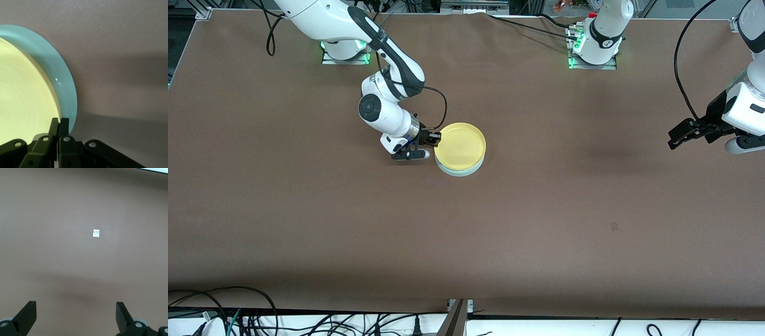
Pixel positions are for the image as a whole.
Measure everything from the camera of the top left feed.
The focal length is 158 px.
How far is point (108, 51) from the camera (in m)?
0.154
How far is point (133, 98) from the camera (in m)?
0.156
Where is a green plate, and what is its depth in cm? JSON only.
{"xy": [63, 83], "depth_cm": 17.4}
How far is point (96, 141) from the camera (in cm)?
11.2
